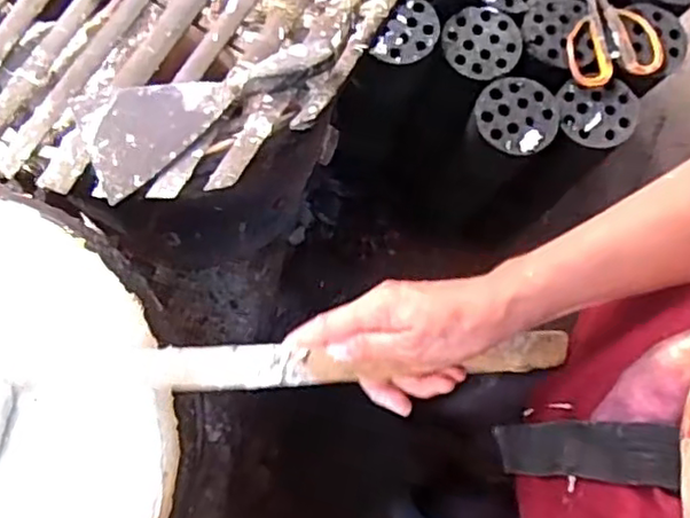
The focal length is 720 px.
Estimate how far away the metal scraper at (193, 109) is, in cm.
58.4
